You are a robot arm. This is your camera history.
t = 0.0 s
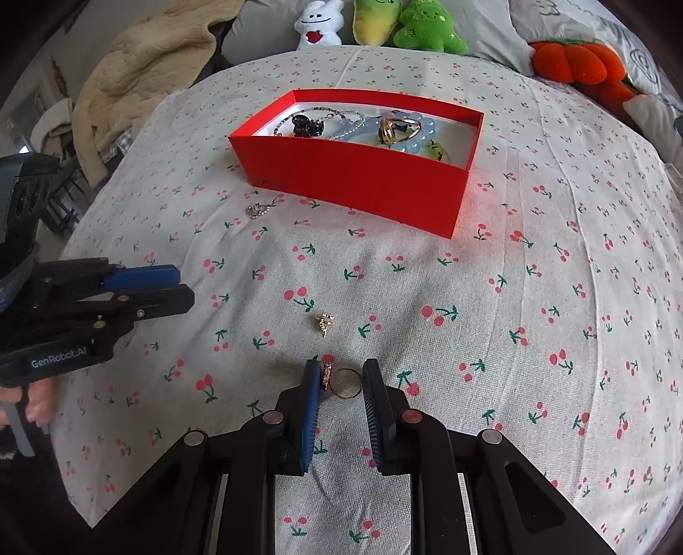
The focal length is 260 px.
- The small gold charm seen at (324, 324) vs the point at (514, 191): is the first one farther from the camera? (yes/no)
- No
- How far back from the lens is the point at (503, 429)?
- ~9.8 centimeters
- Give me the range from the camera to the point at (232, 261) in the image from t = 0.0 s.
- ~17.0 centimeters
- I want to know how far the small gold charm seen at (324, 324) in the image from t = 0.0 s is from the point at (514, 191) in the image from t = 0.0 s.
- ~18.4 centimeters
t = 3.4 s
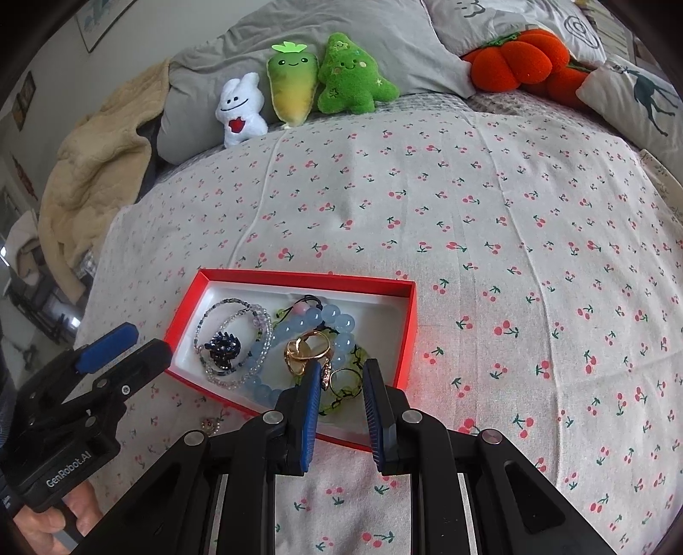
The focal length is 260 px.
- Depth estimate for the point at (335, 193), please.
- ~27.8 centimeters
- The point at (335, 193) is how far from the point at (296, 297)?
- ~15.6 centimeters
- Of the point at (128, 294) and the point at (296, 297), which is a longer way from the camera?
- The point at (128, 294)
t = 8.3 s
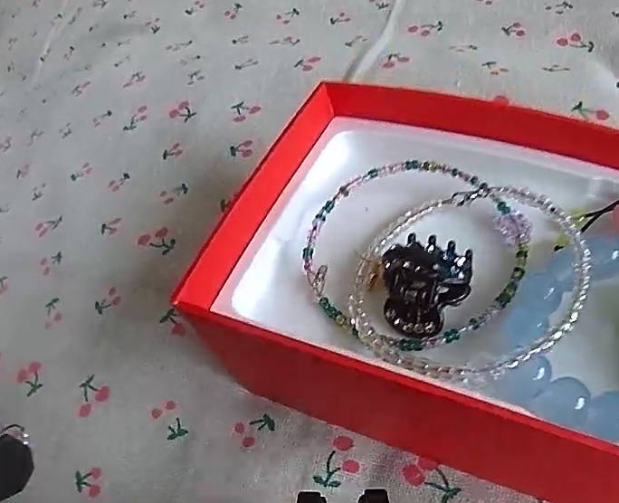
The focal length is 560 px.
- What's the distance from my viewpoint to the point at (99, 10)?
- ~39.8 centimeters
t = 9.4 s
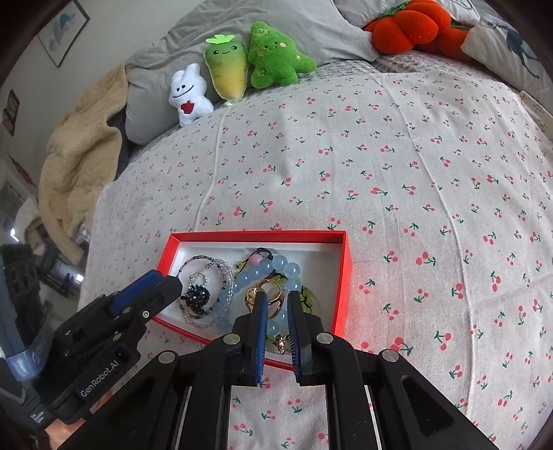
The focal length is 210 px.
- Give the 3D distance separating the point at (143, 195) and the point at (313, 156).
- ~36.5 centimeters
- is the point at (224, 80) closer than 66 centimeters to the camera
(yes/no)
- Yes
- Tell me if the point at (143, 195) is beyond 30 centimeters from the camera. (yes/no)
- Yes
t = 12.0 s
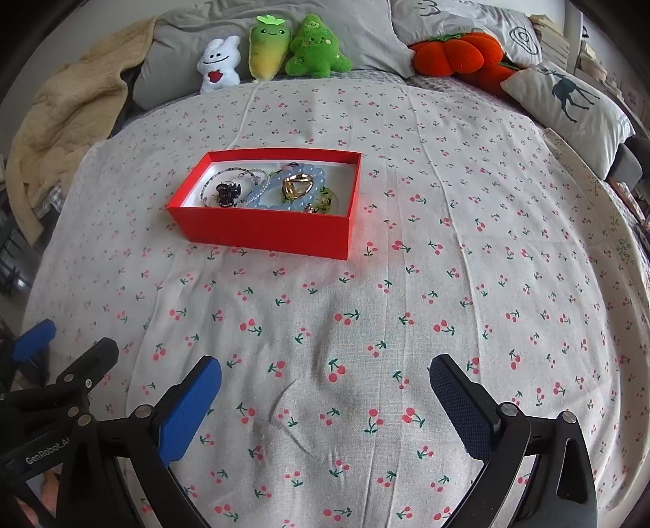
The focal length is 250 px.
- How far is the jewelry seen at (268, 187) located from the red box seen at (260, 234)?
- ~4.8 centimeters
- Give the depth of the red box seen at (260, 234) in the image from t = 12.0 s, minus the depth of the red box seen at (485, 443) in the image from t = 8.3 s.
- 9.7 centimeters
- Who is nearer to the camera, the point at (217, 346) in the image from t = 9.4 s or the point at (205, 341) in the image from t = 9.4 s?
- The point at (217, 346) in the image from t = 9.4 s
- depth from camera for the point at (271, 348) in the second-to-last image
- ~13.4 centimeters
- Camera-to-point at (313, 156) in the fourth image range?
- ~25.0 centimeters
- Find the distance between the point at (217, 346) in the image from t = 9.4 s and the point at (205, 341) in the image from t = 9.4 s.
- ~8.1 centimeters
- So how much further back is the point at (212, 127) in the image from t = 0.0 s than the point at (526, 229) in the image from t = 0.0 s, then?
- ~13.9 centimeters
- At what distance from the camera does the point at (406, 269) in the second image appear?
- ~20.3 centimeters
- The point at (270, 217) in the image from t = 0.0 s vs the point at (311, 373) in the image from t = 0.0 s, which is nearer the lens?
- The point at (311, 373) in the image from t = 0.0 s
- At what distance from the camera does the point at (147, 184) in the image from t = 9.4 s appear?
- ~39.0 centimeters
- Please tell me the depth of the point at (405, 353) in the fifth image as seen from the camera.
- ~17.8 centimeters
